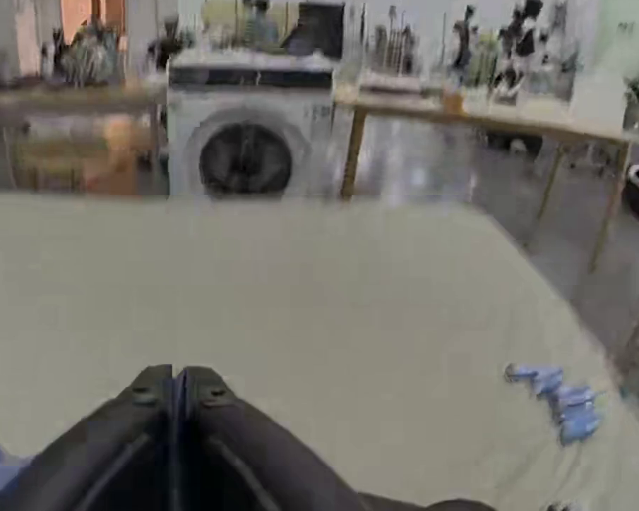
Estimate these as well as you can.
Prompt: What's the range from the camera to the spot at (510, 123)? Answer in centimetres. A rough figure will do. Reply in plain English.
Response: Roughly 149cm.

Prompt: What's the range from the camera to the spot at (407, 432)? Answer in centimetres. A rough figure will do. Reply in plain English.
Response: Roughly 50cm.

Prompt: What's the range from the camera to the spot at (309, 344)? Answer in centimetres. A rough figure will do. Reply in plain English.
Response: Roughly 61cm.

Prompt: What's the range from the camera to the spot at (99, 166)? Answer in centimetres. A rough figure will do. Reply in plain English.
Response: Roughly 142cm.

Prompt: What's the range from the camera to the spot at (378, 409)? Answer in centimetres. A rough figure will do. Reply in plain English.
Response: Roughly 52cm.

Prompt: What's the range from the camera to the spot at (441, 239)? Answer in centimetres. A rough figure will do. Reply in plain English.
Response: Roughly 93cm.

